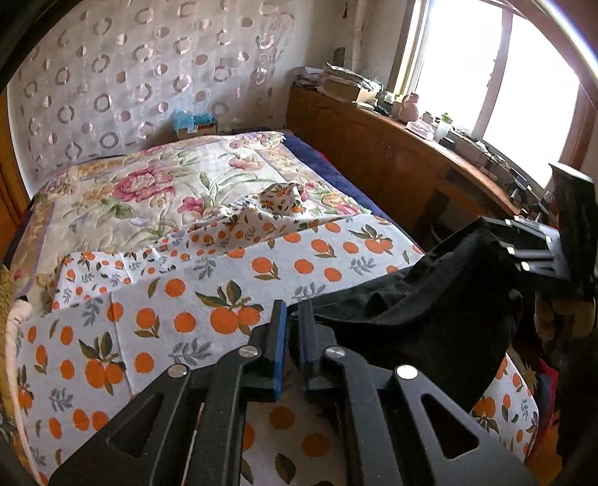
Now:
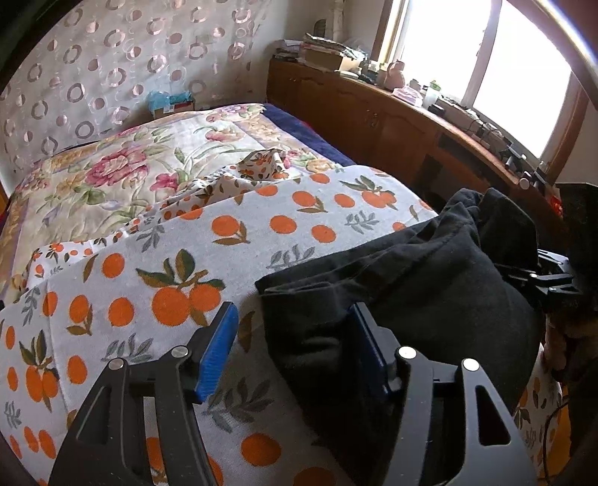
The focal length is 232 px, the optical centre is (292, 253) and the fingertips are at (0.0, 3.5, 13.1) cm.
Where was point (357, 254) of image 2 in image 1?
[356, 292]
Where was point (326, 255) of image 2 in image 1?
[333, 291]
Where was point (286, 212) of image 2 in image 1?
[306, 256]
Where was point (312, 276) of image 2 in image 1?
[323, 305]
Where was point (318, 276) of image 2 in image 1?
[327, 305]
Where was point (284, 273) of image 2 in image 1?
[304, 303]
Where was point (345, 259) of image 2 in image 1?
[347, 295]
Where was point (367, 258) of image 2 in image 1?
[362, 296]
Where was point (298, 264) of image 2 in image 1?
[314, 297]
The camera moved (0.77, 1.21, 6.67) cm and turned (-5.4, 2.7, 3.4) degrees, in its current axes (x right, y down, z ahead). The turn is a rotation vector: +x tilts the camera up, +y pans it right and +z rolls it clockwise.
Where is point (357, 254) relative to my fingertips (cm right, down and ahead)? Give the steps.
Same point in image 1: (356, 292)
Lens distortion: too large to triangulate
Depth ≈ 15.3 cm
Right of the camera = (x - centre x) * depth / focal length = (357 - 292) * 15.3 / 232 = 4.3 cm
Down from the camera = (y - centre y) * depth / focal length = (254 - 253) * 15.3 / 232 = 0.1 cm
Offset = (right, down, depth) - fingertips = (4.3, 0.1, 15.3) - (0.0, 3.5, 13.1) = (4.3, -3.4, 2.2) cm
Would the fingertips close on that exact spot? no
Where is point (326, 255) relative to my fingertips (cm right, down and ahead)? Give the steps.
Same point in image 1: (333, 291)
Lens distortion: small
With the camera's turn undone = (333, 291) rotated by (5.4, -2.7, -3.4) degrees = (323, 267)
Disparity in y = 267 - 255 = 12 px
Pixels from centre = 267 - 253 = 14 px
Depth = (focal length * move down - pixels from centre * move ahead) / disparity = (232 * 1.21 - 14 * 6.67) / 12 = (280.72 - 93.38) / 12 = 187.34 / 12 = 15.6 cm
Right of the camera = (x - centre x) * depth / focal length = (326 - 292) * 15.6 / 232 = 2.3 cm
Down from the camera = (y - centre y) * depth / focal length = (255 - 253) * 15.6 / 232 = 0.1 cm
Offset = (right, down, depth) - fingertips = (2.3, 0.1, 15.6) - (0.0, 3.5, 13.1) = (2.3, -3.4, 2.5) cm
Would the fingertips close on that exact spot? no
